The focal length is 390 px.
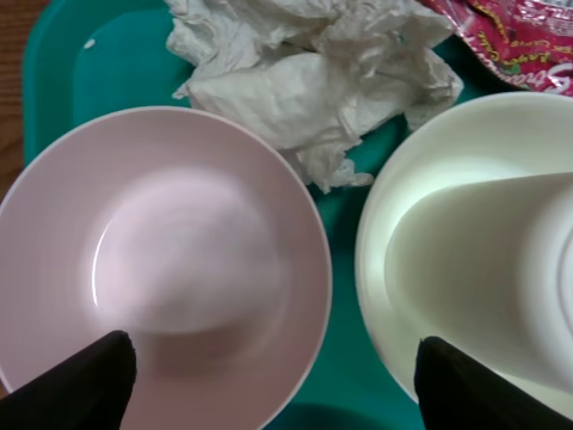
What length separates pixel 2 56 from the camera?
0.189 metres

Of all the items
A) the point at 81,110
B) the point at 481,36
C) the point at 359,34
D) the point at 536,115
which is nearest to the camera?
the point at 359,34

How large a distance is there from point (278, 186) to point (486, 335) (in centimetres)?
8.1

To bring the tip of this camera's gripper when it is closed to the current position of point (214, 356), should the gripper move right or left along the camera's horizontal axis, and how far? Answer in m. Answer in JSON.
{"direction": "left", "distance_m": 0.028}

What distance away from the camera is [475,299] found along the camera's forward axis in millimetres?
108

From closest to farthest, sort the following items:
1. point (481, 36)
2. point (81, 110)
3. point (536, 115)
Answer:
point (536, 115) < point (481, 36) < point (81, 110)

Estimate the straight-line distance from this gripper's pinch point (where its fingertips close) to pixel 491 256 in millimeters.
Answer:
62

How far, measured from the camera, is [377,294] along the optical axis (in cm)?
13.0

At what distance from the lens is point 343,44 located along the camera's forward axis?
0.389 ft

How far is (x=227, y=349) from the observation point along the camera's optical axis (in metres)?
0.167

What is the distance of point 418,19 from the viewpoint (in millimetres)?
103

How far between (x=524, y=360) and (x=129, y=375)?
9.9 centimetres

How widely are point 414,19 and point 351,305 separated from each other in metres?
0.117

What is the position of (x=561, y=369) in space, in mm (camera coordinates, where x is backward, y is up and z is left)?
(-90, -36, -63)

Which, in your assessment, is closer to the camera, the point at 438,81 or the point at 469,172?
the point at 438,81

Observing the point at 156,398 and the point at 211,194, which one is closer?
the point at 156,398

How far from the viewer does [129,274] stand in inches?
6.75

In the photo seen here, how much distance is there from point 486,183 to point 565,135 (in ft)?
0.113

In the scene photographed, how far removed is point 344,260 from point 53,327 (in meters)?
0.122

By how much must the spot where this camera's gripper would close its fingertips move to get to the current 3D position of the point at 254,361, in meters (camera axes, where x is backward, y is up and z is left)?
(-0.063, -0.026, 0.010)

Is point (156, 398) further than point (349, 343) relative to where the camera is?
No

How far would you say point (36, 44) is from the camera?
0.562 feet

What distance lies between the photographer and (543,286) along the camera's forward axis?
3.49 inches

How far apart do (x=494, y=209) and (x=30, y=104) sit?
0.617 ft

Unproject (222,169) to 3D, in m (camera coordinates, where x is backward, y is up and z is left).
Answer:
(-0.163, 0.019, 0.027)

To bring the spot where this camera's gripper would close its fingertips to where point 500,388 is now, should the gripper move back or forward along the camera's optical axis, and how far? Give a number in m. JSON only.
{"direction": "back", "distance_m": 0.027}

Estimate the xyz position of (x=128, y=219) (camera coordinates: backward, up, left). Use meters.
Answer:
(-0.172, -0.002, 0.071)
